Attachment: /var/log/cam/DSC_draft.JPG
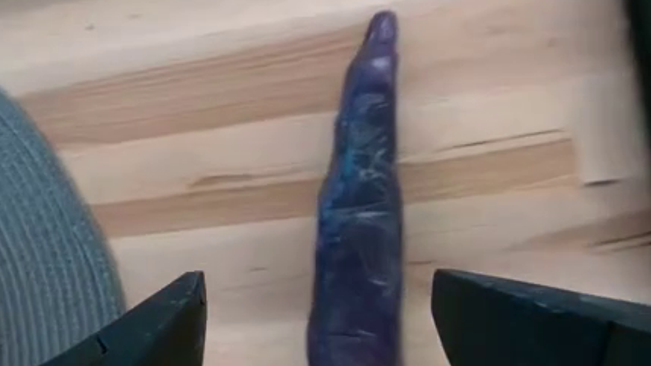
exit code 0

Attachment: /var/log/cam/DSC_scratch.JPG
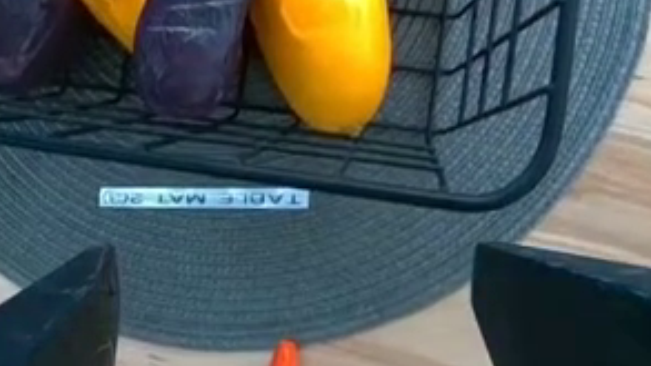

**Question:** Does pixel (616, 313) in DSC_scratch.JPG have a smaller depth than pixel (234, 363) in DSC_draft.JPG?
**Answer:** yes

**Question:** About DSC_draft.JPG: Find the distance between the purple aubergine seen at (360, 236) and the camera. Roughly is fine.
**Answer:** about 182 millimetres

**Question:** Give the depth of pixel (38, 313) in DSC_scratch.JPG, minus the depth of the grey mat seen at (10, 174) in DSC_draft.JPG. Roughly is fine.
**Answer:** -146 millimetres

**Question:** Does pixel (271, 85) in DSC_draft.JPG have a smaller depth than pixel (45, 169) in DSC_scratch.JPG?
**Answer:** yes

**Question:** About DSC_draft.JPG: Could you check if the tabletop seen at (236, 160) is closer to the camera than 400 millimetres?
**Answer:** yes

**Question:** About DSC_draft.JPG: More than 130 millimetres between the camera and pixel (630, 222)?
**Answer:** yes

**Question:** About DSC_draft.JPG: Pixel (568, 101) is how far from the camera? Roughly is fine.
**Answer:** about 219 millimetres

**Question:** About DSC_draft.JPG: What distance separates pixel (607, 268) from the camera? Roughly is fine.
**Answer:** about 210 millimetres

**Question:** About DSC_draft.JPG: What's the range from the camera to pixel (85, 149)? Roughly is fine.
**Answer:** about 225 millimetres

